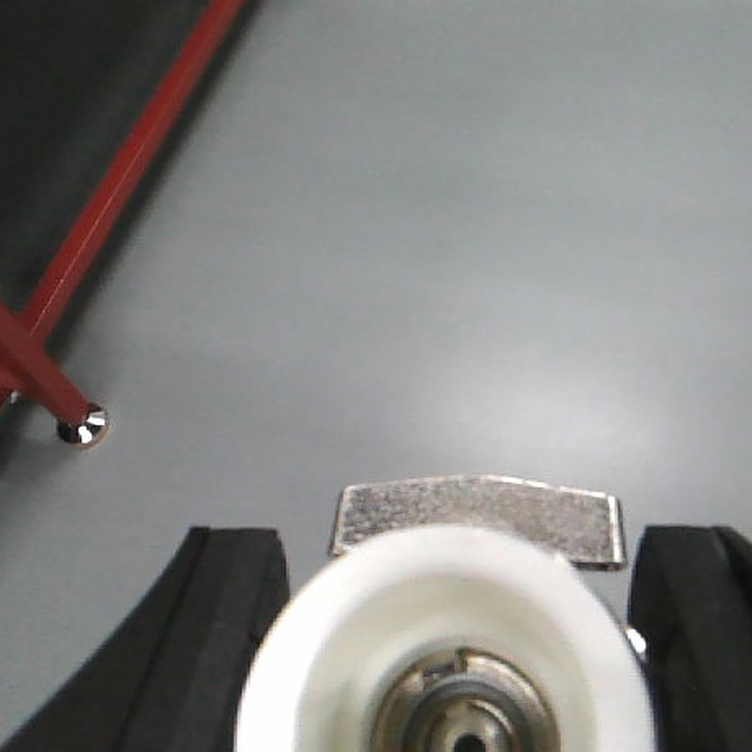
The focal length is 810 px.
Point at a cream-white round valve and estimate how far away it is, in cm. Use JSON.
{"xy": [450, 654], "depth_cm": 20.5}
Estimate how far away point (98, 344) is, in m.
1.407
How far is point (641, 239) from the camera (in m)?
1.507
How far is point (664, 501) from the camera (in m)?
1.245
